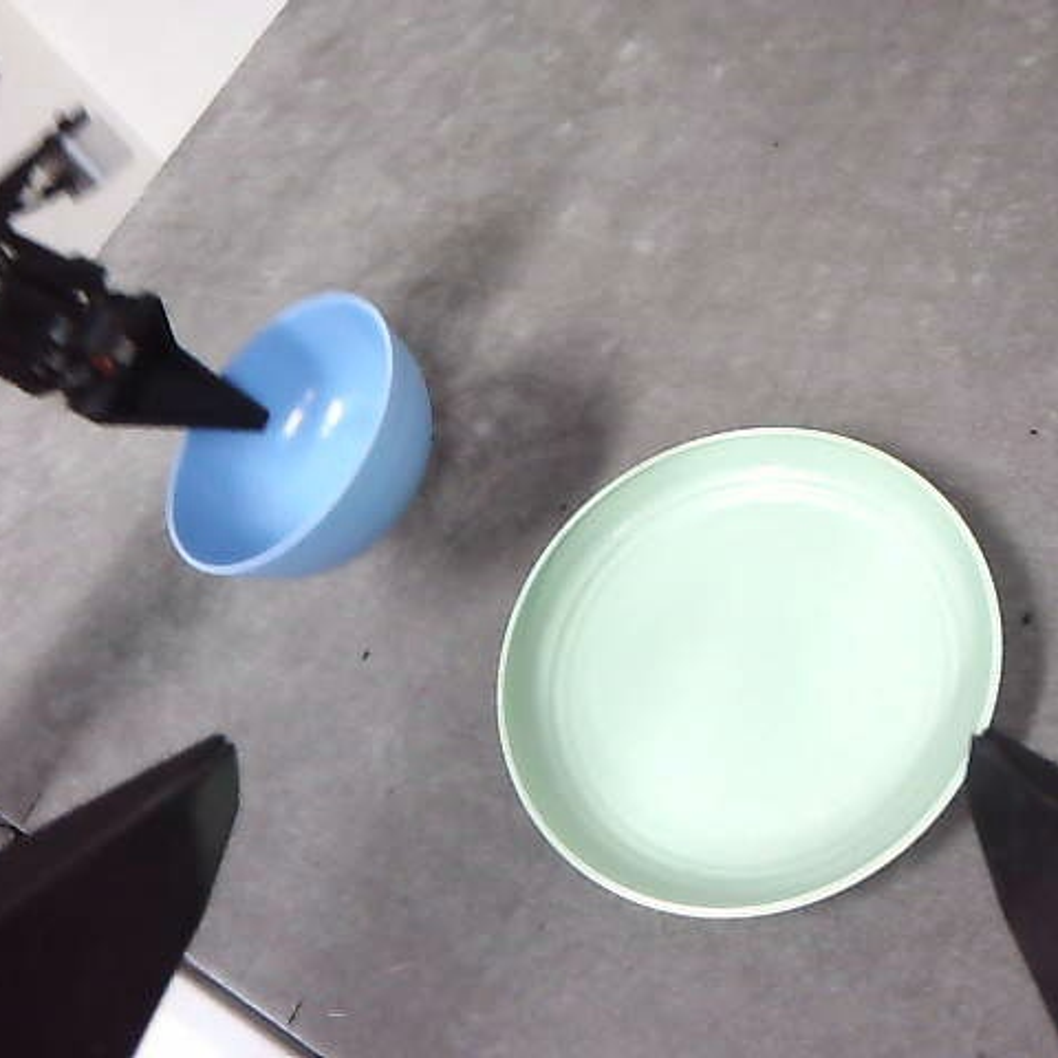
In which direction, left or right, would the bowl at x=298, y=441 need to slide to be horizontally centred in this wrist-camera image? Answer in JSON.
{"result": "right"}
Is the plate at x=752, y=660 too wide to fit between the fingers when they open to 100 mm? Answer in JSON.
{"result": true}
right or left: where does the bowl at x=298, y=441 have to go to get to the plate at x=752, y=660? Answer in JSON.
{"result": "right"}
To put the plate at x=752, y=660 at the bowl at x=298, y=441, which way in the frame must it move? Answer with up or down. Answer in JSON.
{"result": "up"}
